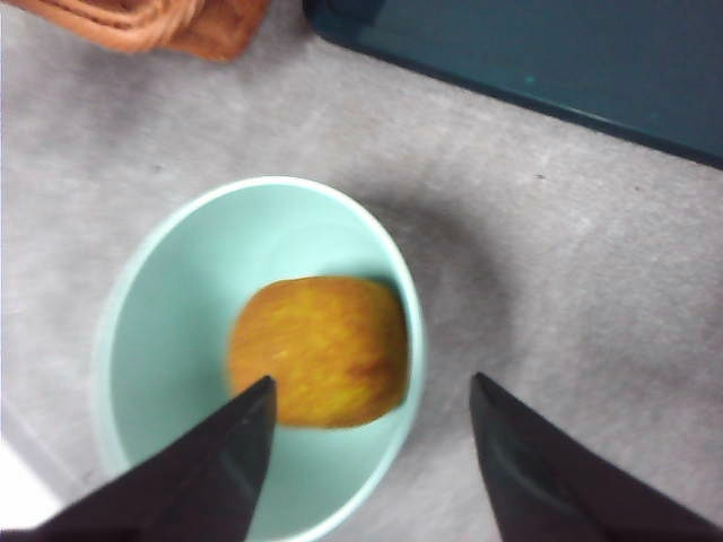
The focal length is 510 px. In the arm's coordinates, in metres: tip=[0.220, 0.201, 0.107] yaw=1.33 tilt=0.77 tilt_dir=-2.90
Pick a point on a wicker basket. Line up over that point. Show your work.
Wicker basket: pixel (209, 28)
Where the gripper would land: (417, 398)
Gap right in the picture ≈ -0.099 m
Gap up in the picture ≈ 0.166 m
Picture right, in the arm's axes = (cos(yaw), sin(yaw)) = (cos(1.33), sin(1.33)) = (0.238, 0.971)
Picture up, in the arm's axes = (-sin(yaw), cos(yaw)) = (-0.971, 0.238)
Move = gap right × picture right + gap up × picture up = -0.099 × (0.238, 0.971) + 0.166 × (-0.971, 0.238) = (-0.185, -0.057) m
Goal = tip + move = (0.220, 0.201) + (-0.185, -0.057) = (0.035, 0.144) m
Length of the move = √((-0.185)² + (-0.057)²) = 0.194 m
Lined up to begin with (within 0.02 m)? 0.194 ≥ 0.02, so no
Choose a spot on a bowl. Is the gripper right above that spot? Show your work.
Bowl: pixel (257, 232)
Where the gripper would land: (417, 398)
Gap right in the picture ≈ -0.071 m
Gap up in the picture ≈ 0.066 m
Picture right, in the arm's axes = (cos(yaw), sin(yaw)) = (cos(1.33), sin(1.33)) = (0.238, 0.971)
Picture up, in the arm's axes = (-sin(yaw), cos(yaw)) = (-0.971, 0.238)
Move = gap right × picture right + gap up × picture up = -0.071 × (0.238, 0.971) + 0.066 × (-0.971, 0.238) = (-0.081, -0.053) m
Goal = tip + move = (0.220, 0.201) + (-0.081, -0.053) = (0.139, 0.148) m
Length of the move = √((-0.081)² + (-0.053)²) = 0.097 m
Lined up (within 0.02 m)? 0.097 ≥ 0.02, so no
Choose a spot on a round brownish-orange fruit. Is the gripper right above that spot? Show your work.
Round brownish-orange fruit: pixel (328, 335)
Where the gripper would land: (417, 398)
Gap right in the picture ≈ -0.030 m
Gap up in the picture ≈ 0.019 m
Picture right, in the arm's axes = (cos(yaw), sin(yaw)) = (cos(1.33), sin(1.33)) = (0.238, 0.971)
Picture up, in the arm's axes = (-sin(yaw), cos(yaw)) = (-0.971, 0.238)
Move = gap right × picture right + gap up × picture up = -0.030 × (0.238, 0.971) + 0.019 × (-0.971, 0.238) = (-0.026, -0.025) m
Goal = tip + move = (0.220, 0.201) + (-0.026, -0.025) = (0.194, 0.176) m
Length of the move = √((-0.026)² + (-0.025)²) = 0.036 m
Lined up (within 0.02 m)? 0.036 ≥ 0.02, so no
